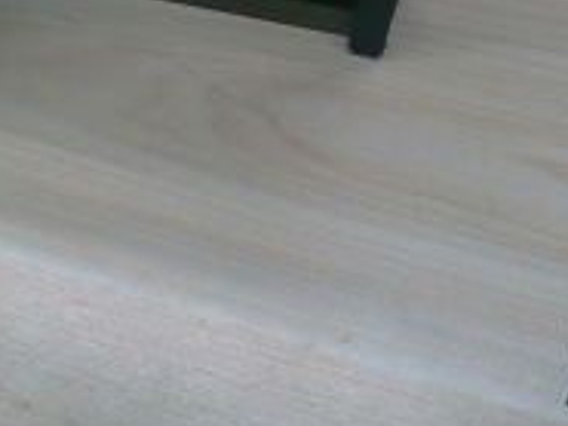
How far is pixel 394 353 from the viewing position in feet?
0.54

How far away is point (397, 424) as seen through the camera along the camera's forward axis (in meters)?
0.15

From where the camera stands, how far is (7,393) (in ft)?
0.47

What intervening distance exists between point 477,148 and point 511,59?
0.05 meters

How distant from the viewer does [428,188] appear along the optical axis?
20.0cm

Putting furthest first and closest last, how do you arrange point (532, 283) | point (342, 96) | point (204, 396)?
point (342, 96), point (532, 283), point (204, 396)

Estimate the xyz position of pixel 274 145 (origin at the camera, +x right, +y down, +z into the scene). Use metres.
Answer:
(-0.003, -0.021, 0.206)

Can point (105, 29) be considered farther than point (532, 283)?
Yes

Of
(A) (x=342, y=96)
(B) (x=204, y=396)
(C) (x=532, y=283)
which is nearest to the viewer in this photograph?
(B) (x=204, y=396)

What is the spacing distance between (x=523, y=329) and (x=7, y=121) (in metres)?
0.16

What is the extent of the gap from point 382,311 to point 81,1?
0.17m

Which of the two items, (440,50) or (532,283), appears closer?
(532,283)

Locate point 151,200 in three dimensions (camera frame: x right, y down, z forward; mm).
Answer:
(-38, -3, 187)

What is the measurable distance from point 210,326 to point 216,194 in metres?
0.04

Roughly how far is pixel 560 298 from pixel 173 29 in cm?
15.4

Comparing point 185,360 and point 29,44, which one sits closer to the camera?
point 185,360

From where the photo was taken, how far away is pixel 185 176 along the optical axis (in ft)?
0.64

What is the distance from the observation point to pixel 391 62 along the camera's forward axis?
238 mm

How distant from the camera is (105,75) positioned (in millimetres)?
221

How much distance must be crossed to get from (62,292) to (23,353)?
0.02m

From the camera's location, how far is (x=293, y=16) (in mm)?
246

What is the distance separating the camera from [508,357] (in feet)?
0.54

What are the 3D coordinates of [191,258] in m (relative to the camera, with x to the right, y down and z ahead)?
(-0.025, 0.012, 0.175)
